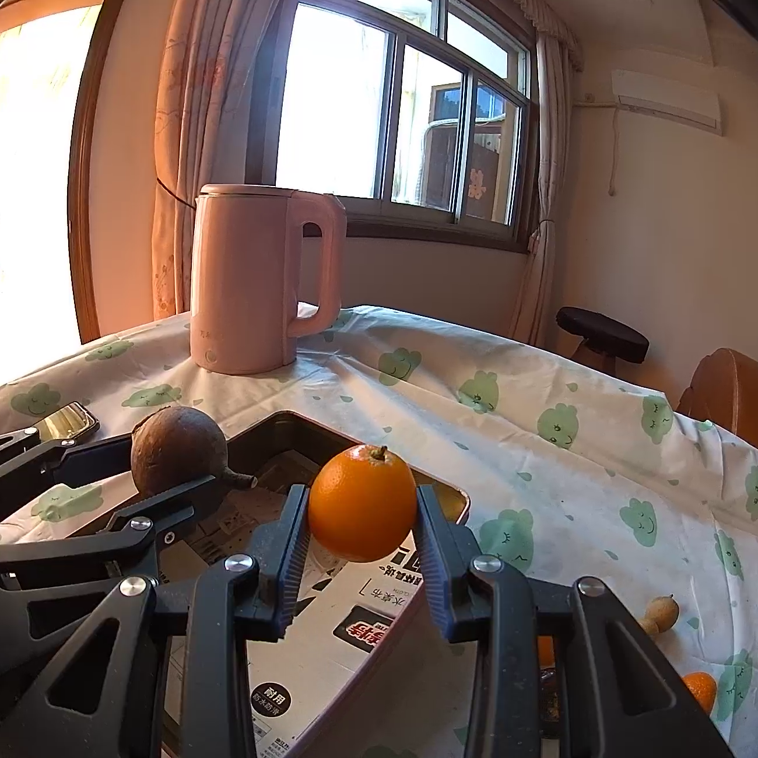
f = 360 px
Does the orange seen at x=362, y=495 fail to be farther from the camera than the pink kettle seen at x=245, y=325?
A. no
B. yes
B
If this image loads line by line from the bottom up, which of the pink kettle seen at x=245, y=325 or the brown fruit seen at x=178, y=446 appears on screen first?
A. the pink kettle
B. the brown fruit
B
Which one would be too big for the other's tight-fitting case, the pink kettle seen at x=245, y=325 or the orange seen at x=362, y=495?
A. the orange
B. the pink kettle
B
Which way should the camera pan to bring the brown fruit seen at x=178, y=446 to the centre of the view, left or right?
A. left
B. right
A
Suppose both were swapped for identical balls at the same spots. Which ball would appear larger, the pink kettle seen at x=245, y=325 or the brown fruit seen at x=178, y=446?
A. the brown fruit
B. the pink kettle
A
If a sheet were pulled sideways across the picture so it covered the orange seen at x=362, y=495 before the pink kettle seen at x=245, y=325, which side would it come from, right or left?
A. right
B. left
A
